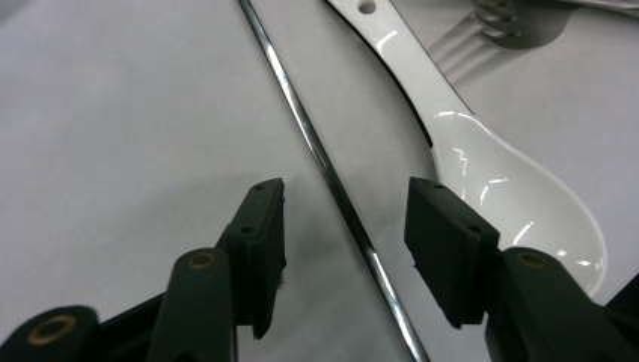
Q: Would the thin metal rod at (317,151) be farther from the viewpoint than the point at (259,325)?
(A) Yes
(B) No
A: (A) Yes
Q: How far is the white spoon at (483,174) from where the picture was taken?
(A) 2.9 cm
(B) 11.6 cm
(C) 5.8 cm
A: (B) 11.6 cm
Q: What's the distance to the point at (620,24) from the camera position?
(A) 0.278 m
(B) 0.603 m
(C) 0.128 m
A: (C) 0.128 m
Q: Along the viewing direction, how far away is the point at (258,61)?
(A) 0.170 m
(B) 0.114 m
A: (B) 0.114 m
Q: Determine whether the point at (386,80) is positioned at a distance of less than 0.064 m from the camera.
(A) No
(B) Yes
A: (A) No
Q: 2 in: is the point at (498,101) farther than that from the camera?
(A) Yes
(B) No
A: (A) Yes
